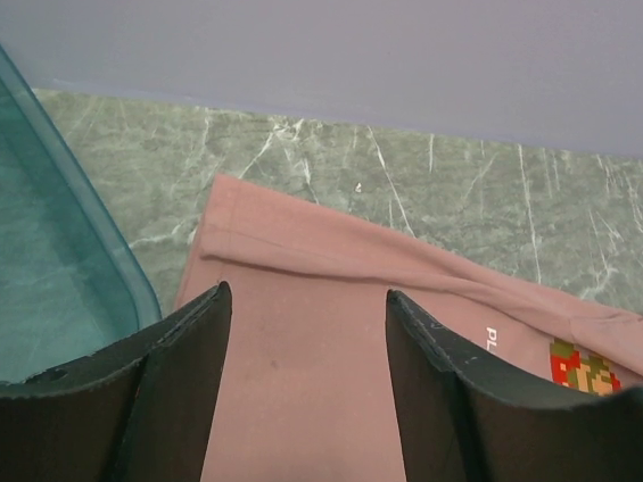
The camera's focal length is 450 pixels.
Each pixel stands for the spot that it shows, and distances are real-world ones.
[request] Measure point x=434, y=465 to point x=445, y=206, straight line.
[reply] Approximately 471 mm.
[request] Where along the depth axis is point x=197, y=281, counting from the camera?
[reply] Approximately 387 mm.
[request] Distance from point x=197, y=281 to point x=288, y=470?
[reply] Approximately 171 mm.
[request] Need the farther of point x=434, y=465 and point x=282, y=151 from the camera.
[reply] Point x=282, y=151.
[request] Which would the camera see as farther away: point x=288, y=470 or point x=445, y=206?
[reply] Point x=445, y=206.
